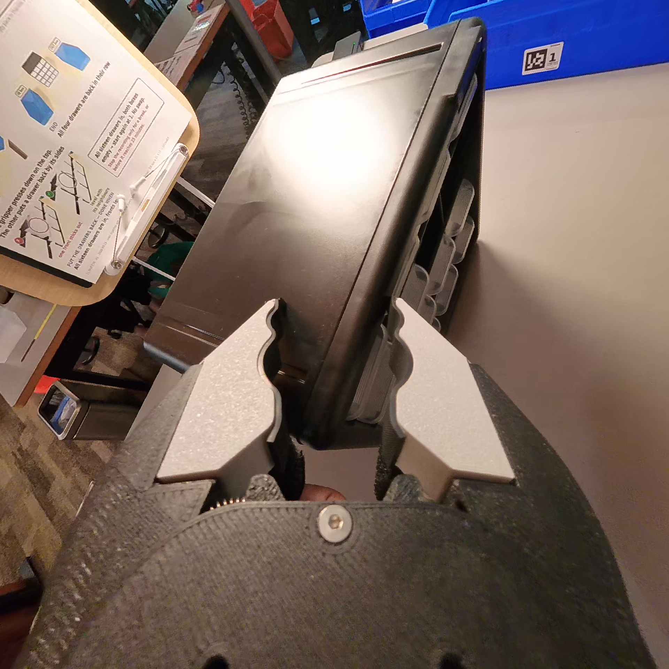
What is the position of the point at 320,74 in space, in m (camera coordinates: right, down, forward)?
(-0.010, -0.198, 0.213)

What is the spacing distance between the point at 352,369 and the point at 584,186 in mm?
373

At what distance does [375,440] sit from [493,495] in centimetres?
14.7

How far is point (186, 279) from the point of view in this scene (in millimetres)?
197

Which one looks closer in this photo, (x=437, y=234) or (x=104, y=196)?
(x=437, y=234)

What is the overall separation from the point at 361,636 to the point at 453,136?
22.5 cm

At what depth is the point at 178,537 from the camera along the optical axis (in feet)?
0.160

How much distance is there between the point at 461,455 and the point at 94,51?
21.65 inches

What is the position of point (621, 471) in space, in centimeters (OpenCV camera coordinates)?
(23.4, 11.2, 22.9)

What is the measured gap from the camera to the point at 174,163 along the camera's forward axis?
402mm

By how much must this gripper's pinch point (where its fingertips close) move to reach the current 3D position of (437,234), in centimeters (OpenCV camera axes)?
(8.9, -7.0, 9.0)

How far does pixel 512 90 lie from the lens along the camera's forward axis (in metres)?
0.397

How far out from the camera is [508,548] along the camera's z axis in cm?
4.7

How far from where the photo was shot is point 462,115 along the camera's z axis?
0.574ft

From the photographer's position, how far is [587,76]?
0.356 metres

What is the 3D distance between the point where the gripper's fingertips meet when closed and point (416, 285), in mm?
78

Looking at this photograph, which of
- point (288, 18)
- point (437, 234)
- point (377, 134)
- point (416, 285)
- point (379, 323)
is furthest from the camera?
point (288, 18)

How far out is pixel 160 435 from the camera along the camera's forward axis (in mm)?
70

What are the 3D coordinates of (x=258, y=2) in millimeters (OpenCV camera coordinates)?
(-810, -3536, 2987)

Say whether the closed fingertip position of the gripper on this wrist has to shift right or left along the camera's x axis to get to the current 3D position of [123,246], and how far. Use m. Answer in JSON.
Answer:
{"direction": "left", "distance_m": 0.282}

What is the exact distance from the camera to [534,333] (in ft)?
0.942

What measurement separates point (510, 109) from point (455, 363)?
479mm

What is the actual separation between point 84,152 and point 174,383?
341mm

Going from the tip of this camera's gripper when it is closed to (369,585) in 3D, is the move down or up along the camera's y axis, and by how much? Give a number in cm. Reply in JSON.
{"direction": "down", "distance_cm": 5.5}

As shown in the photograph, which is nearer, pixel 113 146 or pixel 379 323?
pixel 379 323

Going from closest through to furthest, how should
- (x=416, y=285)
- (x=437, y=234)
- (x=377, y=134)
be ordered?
(x=377, y=134), (x=416, y=285), (x=437, y=234)
